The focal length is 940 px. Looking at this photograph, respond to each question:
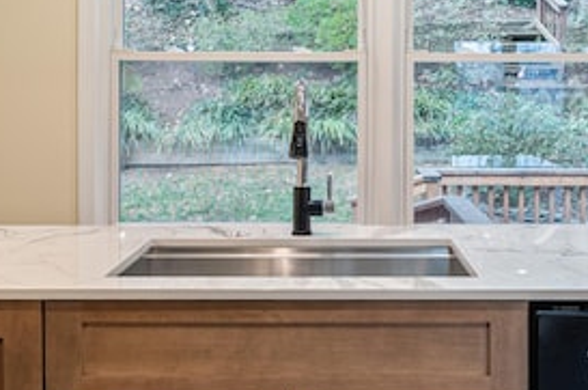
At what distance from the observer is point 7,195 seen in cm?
345

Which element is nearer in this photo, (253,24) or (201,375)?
(201,375)

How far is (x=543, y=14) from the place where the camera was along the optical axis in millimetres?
3277

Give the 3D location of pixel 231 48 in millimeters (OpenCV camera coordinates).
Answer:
(-222, -530, 3408)

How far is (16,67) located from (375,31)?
126 cm

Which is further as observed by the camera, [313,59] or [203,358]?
[313,59]

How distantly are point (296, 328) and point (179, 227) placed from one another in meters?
0.85

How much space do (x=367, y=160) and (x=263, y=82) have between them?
470mm

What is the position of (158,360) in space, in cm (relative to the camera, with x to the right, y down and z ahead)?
(-24, 30, 181)

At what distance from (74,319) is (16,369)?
0.44 feet

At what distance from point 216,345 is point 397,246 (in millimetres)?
656

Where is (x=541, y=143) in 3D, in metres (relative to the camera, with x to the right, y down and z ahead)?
(0.90, -0.19, 3.33)

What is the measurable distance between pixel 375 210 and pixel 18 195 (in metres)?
1.25

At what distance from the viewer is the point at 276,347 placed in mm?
1779

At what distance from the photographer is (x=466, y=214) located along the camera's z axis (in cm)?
337

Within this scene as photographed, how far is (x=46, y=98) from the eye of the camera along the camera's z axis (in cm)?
340

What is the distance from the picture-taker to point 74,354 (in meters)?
1.82

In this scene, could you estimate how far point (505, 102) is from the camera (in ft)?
10.9

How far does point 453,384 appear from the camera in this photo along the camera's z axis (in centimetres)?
175

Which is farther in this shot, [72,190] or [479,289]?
[72,190]

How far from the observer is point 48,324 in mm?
1820
